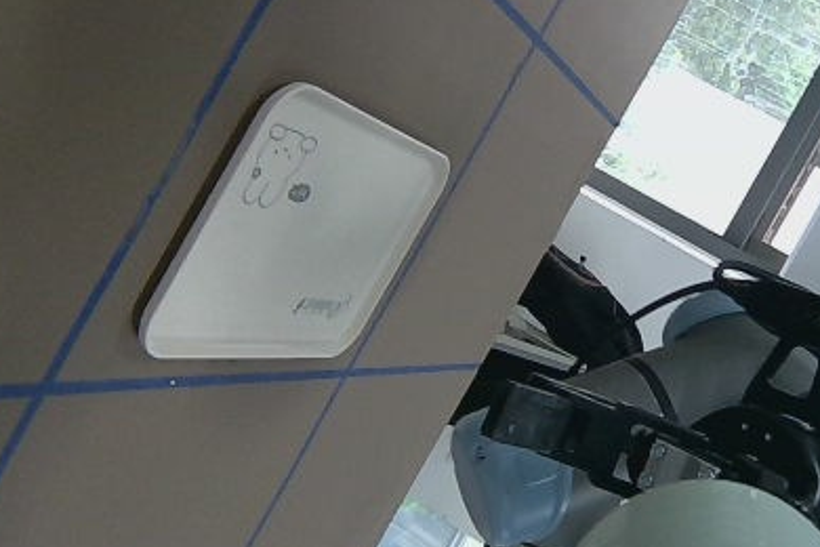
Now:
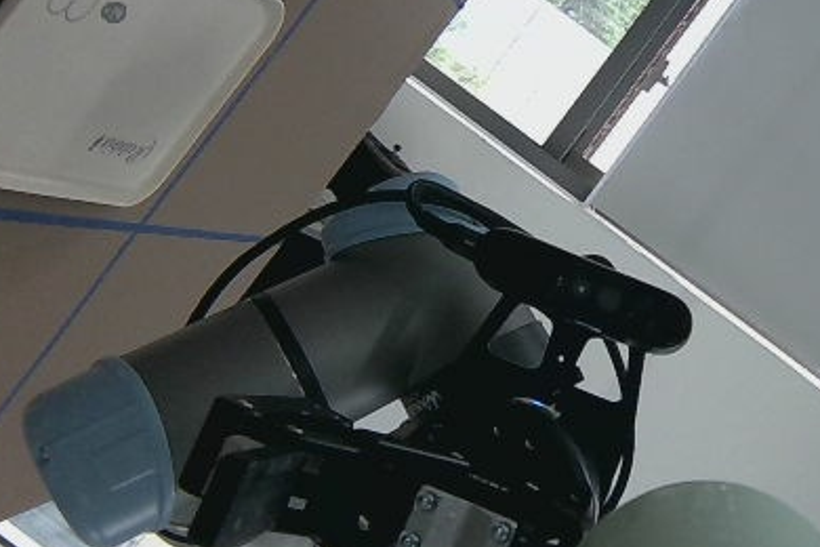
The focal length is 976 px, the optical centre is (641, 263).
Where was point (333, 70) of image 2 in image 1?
[503, 204]
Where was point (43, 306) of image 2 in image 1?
[272, 453]
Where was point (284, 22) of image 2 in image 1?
[452, 171]
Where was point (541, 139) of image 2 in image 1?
[720, 230]
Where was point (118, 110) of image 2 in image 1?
[315, 275]
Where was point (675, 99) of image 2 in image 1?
out of view
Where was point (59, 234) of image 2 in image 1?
[279, 389]
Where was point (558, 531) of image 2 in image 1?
out of view
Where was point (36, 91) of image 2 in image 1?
[243, 271]
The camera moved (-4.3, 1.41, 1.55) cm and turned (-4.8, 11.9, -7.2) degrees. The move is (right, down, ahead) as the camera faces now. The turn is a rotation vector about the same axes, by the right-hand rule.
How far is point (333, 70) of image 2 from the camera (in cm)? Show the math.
Same point in image 1: (503, 204)
Lens distortion: small
With the camera's turn undone = (503, 204) rotated by (4.8, -11.9, 7.2) degrees = (299, 85)
Disparity in x = 299 - 333 = -34 px
Pixels from centre = 299 - 641 = -342 px
Depth = (focal length · move right - pixels from centre · move ahead) / disparity = (976 · (-4.3) - (-342) · 1.55) / (-34) = (-4196.8 - (-530.1)) / (-34) = -3666.7 / (-34) = 107.8 cm
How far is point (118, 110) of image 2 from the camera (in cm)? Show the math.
Same point in image 1: (315, 275)
Lens distortion: small
With the camera's turn undone = (315, 275) rotated by (4.8, -11.9, 7.2) degrees = (74, 131)
Disparity in x = 74 - 118 = -44 px
Pixels from centre = 74 - 641 = -567 px
Depth = (focal length · move right - pixels from centre · move ahead) / disparity = (976 · (-4.3) - (-567) · 1.55) / (-44) = (-4196.8 - (-878.85)) / (-44) = -3317.95 / (-44) = 75.4 cm
